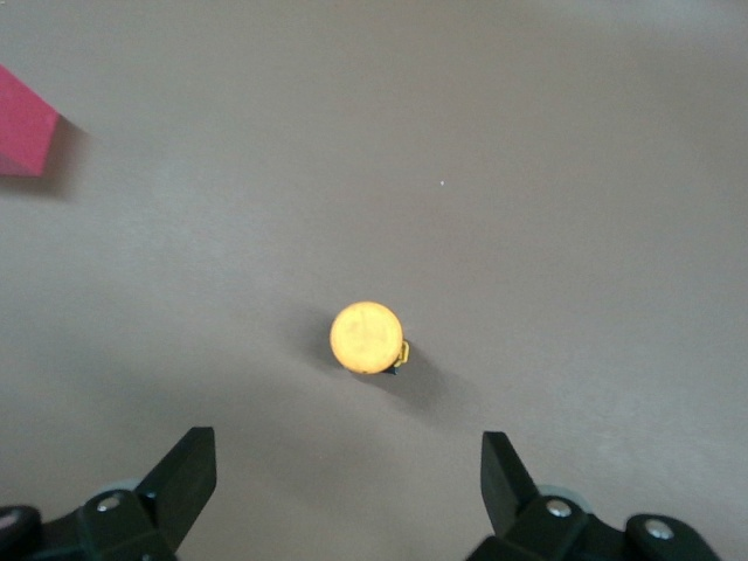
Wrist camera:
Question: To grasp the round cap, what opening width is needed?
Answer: Measured across, the round cap comes to 3.5 centimetres.

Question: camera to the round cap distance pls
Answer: The depth of the round cap is 21.8 centimetres.

